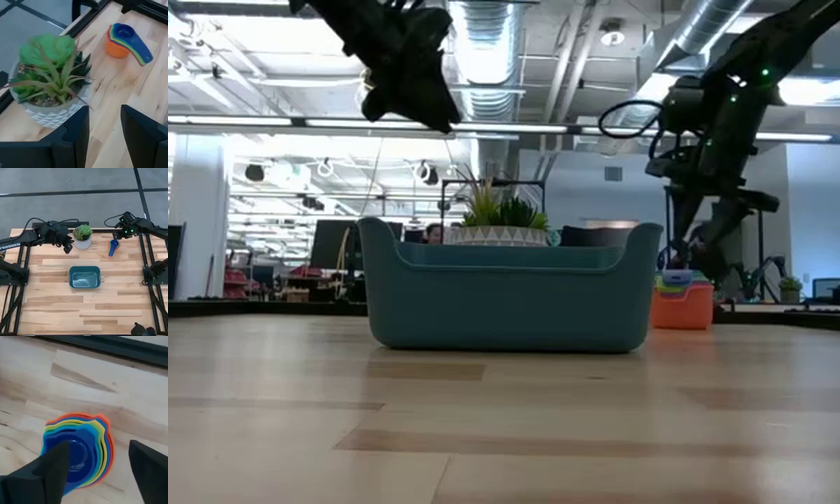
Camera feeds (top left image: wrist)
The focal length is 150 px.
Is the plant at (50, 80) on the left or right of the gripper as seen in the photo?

left

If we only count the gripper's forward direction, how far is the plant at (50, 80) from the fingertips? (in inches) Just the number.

4

